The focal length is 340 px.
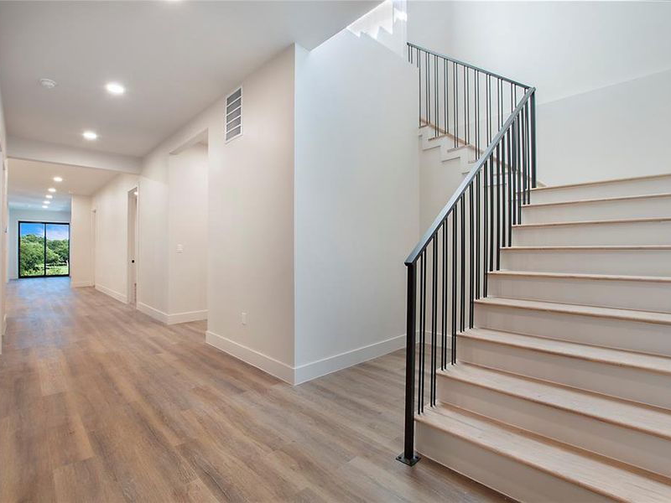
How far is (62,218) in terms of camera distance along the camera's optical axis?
46.6 ft

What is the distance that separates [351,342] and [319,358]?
42 cm

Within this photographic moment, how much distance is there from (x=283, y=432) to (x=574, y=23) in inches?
221

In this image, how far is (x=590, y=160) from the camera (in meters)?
4.10

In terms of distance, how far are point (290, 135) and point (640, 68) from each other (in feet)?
13.2

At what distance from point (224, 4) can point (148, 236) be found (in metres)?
4.45

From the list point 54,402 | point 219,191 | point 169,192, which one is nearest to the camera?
point 54,402

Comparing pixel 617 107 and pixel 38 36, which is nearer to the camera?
pixel 38 36

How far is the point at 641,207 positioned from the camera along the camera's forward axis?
7.74 feet

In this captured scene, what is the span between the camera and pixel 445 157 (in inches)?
159

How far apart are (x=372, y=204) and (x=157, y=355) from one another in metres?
2.82

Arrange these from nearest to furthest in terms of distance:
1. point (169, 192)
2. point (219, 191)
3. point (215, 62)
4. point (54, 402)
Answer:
point (54, 402) < point (215, 62) < point (219, 191) < point (169, 192)

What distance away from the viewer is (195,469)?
1.83 metres

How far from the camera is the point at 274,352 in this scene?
123 inches

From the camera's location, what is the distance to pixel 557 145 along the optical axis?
14.3 ft

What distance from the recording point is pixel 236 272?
11.9 feet

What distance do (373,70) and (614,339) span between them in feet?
10.7

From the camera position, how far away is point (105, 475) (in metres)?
1.78

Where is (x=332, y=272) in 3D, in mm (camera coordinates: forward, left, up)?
(3227, 27, -199)

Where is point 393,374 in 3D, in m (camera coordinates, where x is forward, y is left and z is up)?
(3.14, -0.53, -1.12)

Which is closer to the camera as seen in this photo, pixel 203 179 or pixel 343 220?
pixel 343 220

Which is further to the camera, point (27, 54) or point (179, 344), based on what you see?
point (179, 344)

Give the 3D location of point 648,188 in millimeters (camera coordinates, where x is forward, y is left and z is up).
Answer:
(2536, -2325, 471)
